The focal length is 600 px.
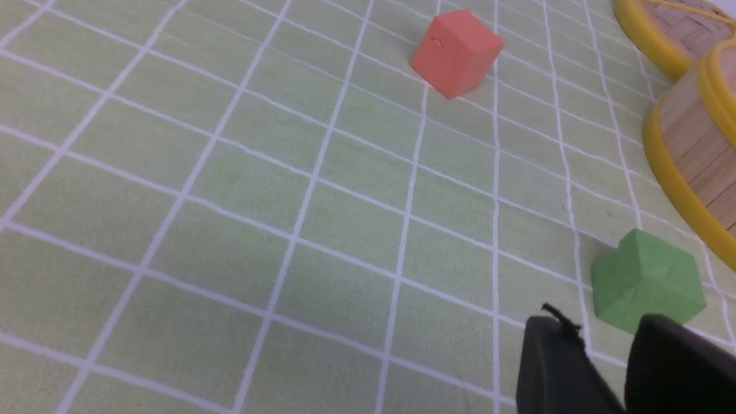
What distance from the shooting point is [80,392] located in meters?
0.182

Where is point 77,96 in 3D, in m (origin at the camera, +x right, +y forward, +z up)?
(-0.124, 0.257, 0.047)

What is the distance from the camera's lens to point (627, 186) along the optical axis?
385 mm

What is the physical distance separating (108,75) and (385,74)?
157 millimetres

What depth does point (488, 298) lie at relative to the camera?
27.3 centimetres

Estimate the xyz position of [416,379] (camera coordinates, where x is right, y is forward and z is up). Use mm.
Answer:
(19, 231, -67)

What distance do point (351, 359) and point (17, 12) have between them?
21.9 cm

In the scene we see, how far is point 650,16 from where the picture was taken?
1.829 ft

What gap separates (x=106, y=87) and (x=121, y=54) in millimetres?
26

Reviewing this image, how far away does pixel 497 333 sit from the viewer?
26.2 cm

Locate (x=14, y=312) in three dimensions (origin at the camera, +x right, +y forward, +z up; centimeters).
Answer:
(-11.2, 19.0, -3.3)

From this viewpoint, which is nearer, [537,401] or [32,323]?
[537,401]

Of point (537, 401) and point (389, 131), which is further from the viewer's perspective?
point (389, 131)

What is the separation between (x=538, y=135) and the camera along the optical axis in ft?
1.259

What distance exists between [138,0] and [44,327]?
193 mm

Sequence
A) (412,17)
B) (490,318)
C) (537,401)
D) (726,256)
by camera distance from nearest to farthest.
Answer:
(537,401) → (490,318) → (726,256) → (412,17)

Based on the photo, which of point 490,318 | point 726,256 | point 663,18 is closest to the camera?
point 490,318

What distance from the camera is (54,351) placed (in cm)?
18.7

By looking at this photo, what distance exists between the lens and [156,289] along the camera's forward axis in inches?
8.41

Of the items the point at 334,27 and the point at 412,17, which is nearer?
the point at 334,27

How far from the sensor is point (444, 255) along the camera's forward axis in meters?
0.281

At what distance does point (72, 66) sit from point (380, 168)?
5.83 inches

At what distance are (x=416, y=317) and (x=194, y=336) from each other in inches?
3.58
